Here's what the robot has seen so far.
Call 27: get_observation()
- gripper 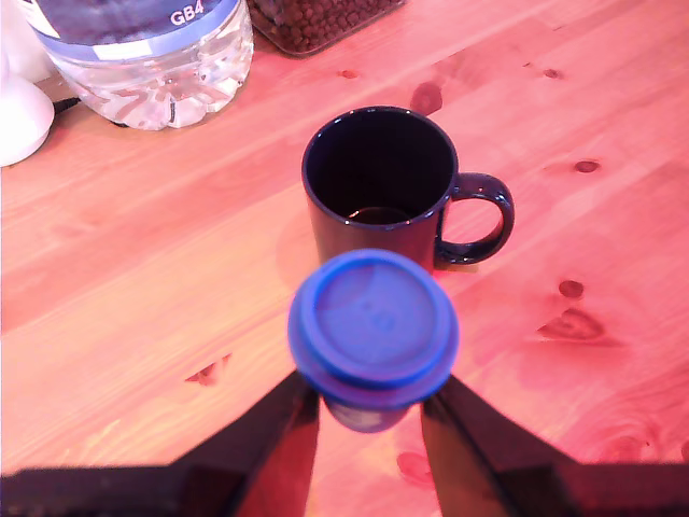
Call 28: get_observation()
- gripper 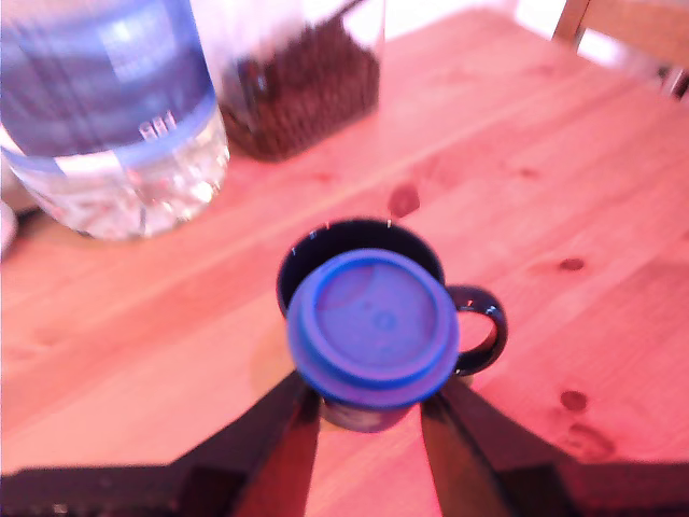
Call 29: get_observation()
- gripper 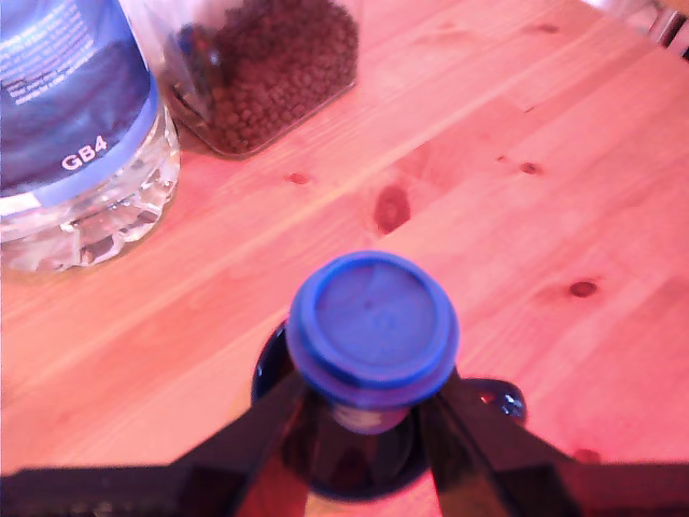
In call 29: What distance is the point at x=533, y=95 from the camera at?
38.9 cm from the camera.
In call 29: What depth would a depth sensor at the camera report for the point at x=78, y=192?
The point at x=78, y=192 sits about 25.6 cm away.
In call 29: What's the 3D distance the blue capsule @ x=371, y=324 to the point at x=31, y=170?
My estimate is 21.2 cm.
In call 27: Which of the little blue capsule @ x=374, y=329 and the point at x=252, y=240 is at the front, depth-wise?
It's the little blue capsule @ x=374, y=329.
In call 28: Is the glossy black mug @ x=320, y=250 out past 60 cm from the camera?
no
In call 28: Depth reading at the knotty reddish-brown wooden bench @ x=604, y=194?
Roughly 39.2 cm.
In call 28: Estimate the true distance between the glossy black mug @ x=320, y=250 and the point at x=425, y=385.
My estimate is 17.5 cm.
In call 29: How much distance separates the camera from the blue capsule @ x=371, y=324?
Estimated at 9.1 cm.
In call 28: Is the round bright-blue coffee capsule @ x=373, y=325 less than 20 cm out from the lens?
yes
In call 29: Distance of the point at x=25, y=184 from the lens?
The point at x=25, y=184 sits about 23.3 cm away.
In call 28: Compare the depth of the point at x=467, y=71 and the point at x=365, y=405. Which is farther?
Looks like the point at x=467, y=71.
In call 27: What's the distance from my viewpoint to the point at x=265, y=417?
Around 9.7 cm.
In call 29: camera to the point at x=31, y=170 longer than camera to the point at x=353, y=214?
no
